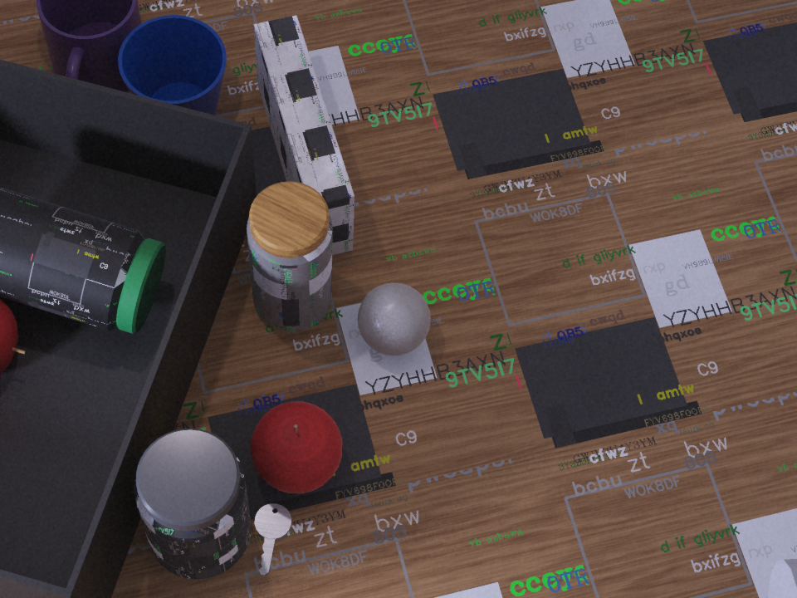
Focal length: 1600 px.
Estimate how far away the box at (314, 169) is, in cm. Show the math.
Physical size: about 19.5 cm
Edges: (267, 21), (341, 252)
Size in pixels = sqrt((341 - 267)^2 + (252 - 21)^2) = 243 px
Depth = focal length * physical size / size in pixels = 1600 * 19.5 / 243 = 128.4 cm
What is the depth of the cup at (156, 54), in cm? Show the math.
Physical size: about 8.5 cm
Edges: (121, 45), (223, 71)
Size in pixels = sqrt((223 - 121)^2 + (71 - 45)^2) = 105 px
Depth = focal length * physical size / size in pixels = 1600 * 8.5 / 105 = 129.5 cm
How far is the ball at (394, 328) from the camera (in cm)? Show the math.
Physical size: about 5.5 cm
Edges: (394, 282), (394, 355)
Size in pixels = 355 - 282 = 73 px
Depth = focal length * physical size / size in pixels = 1600 * 5.5 / 73 = 120.5 cm
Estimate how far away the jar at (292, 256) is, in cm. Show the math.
Physical size: about 6.0 cm
Edges: (249, 256), (331, 256)
Size in pixels = 331 - 249 = 82 px
Depth = focal length * physical size / size in pixels = 1600 * 6.0 / 82 = 117.1 cm
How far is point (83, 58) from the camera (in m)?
1.304
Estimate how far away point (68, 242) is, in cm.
118.4
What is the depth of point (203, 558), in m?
1.127
